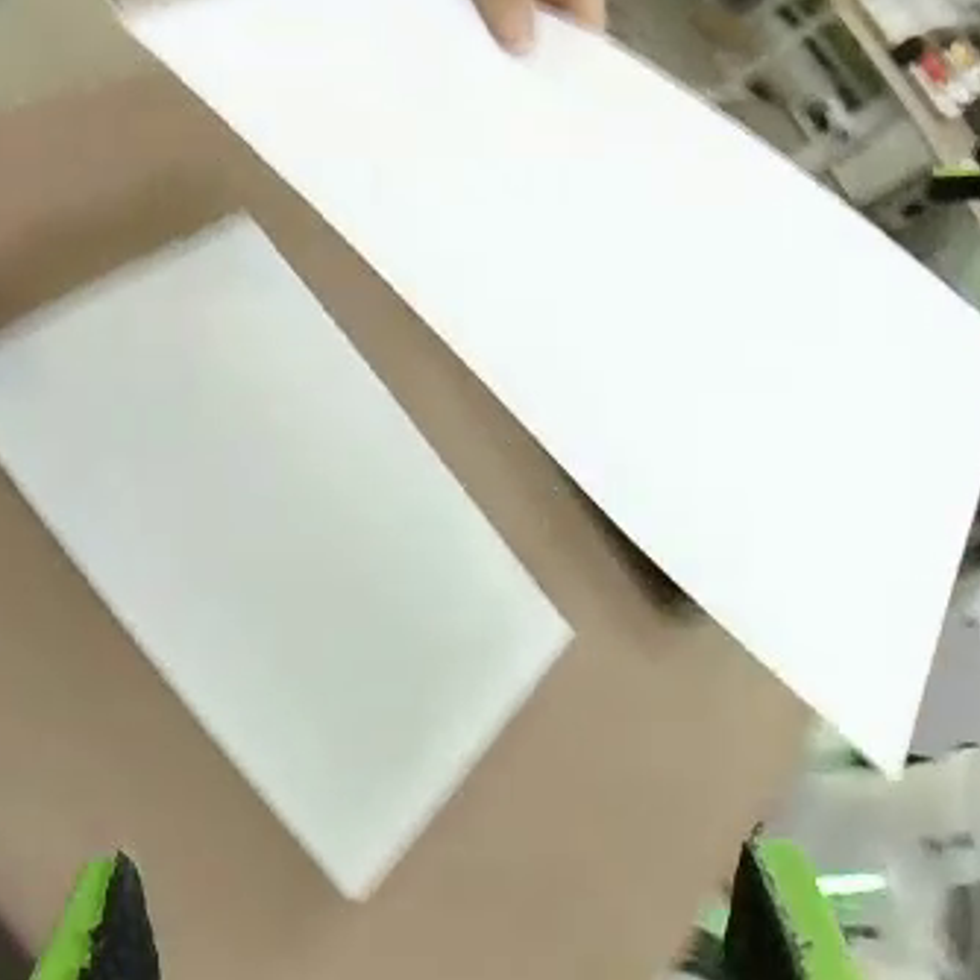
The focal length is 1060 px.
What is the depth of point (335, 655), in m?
0.491
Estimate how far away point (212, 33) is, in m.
0.323
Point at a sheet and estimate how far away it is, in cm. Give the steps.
Location: (245, 491)
Edge pixels: (85, 290), (465, 776)
Apparent size = √((465 − 85)² + (776 − 290)²) = 617 px
Actual size ≈ 29.8 cm
Depth = focal length × actual size ÷ apparent size = 1060 × 29.8 ÷ 617 = 51.2 cm
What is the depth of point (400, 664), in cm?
51.1
